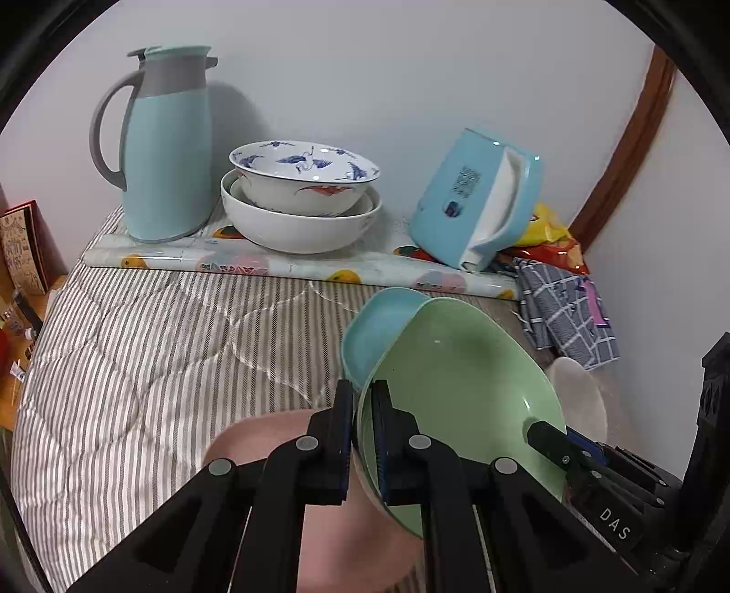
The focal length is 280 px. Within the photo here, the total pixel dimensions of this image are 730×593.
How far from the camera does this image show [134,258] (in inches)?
9.07

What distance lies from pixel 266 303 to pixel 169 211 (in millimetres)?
169

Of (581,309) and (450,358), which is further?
(581,309)

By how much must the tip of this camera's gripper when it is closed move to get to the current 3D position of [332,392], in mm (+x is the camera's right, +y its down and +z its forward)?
(-23, 29, 102)

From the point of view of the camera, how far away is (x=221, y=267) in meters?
0.264

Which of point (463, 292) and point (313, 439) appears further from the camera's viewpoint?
point (463, 292)

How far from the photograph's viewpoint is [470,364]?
17.1cm

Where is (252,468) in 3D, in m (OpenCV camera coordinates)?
(-0.032, 0.045, 0.070)

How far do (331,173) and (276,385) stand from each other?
29.2 cm

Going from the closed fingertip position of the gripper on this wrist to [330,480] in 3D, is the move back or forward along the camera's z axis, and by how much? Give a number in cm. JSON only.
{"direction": "back", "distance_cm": 6.4}

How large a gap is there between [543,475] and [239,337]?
0.861ft

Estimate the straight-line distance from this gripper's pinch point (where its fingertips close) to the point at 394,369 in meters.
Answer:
0.030

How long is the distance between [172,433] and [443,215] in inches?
15.42

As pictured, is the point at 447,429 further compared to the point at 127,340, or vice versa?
the point at 127,340

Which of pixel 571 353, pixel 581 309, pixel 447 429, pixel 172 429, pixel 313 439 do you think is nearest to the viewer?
pixel 313 439

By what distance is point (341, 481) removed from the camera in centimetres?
6.6

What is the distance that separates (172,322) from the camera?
22.3 cm

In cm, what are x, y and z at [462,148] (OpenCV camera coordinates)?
(13.7, -22.7, 30.9)

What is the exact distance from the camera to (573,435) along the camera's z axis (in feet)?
0.443

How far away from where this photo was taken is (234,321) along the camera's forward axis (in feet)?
0.809

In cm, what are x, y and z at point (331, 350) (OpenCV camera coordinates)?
(-2.7, 3.1, 25.8)

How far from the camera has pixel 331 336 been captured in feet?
0.878

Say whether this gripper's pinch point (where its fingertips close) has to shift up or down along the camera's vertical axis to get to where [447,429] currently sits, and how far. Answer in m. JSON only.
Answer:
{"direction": "down", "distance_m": 0.031}

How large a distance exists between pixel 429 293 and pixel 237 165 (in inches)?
10.55

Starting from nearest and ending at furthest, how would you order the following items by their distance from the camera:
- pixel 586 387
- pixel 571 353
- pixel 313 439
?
pixel 313 439 < pixel 586 387 < pixel 571 353

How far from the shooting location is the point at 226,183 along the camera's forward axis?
0.272 metres

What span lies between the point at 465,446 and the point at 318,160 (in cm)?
38.5
